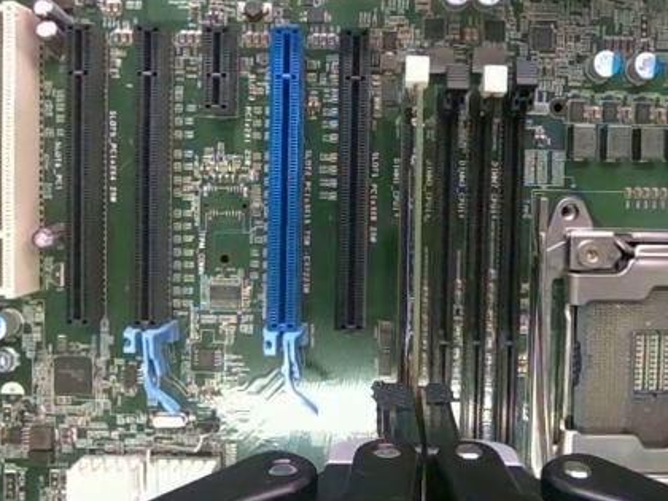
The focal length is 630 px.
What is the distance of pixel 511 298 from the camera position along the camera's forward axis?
0.192 meters

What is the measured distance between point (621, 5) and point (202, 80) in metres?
0.130

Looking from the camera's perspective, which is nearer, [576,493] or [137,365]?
[576,493]

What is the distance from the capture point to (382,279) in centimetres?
19.6

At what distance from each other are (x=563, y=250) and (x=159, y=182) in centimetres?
12.6

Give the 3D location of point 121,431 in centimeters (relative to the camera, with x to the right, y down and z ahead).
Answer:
(-6.6, 5.7, 20.7)

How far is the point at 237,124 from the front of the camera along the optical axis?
19.5cm

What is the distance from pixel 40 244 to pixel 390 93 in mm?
113

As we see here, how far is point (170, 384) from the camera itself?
20.4 centimetres

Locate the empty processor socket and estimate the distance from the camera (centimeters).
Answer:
(656, 352), 18.9 centimeters

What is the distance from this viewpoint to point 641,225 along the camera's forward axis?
18.8 centimetres

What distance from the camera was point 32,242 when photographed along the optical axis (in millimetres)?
194

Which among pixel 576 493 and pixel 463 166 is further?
pixel 463 166

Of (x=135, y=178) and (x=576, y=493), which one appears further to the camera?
(x=135, y=178)

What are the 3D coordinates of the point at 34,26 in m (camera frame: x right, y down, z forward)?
(-0.089, -0.067, 0.189)

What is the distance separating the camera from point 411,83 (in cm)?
17.2

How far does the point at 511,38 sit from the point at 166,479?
0.562ft

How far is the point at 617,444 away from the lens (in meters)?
0.190
